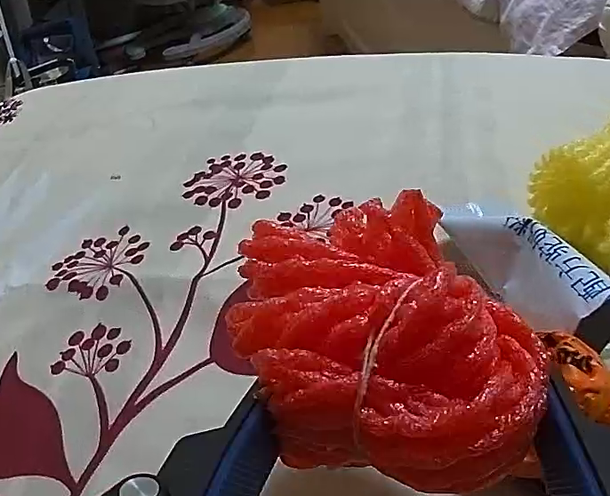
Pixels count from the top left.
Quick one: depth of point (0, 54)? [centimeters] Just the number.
161.4
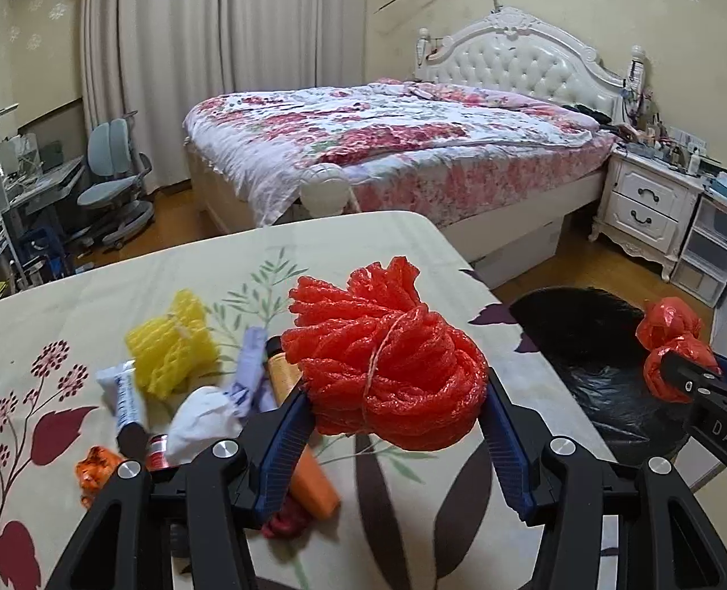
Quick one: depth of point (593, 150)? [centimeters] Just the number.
121.9
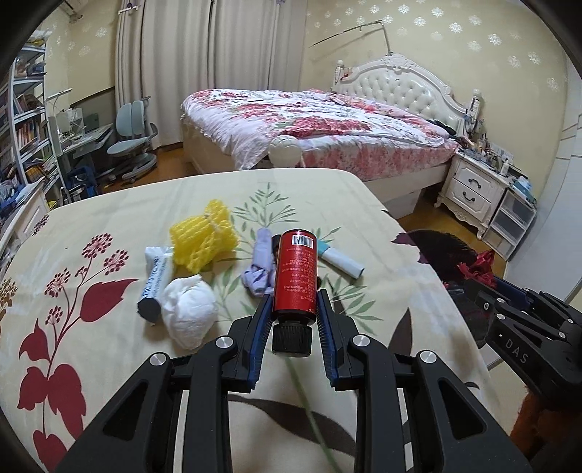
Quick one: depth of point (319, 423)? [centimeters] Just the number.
11.8
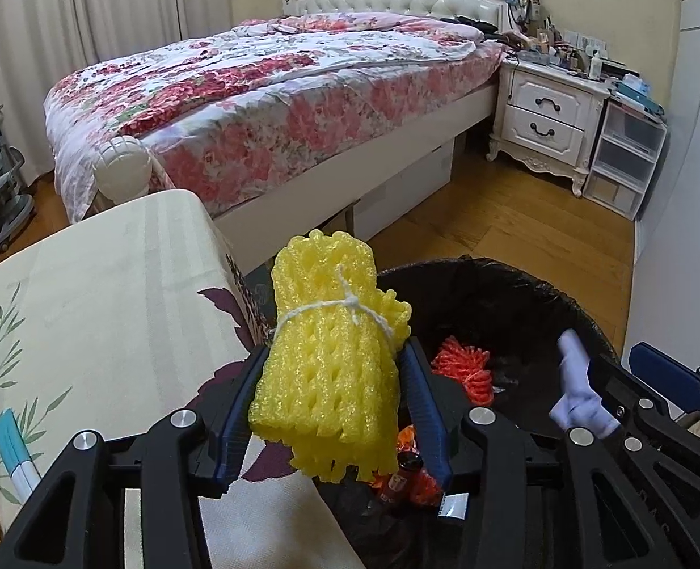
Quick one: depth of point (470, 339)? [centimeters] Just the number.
33.4
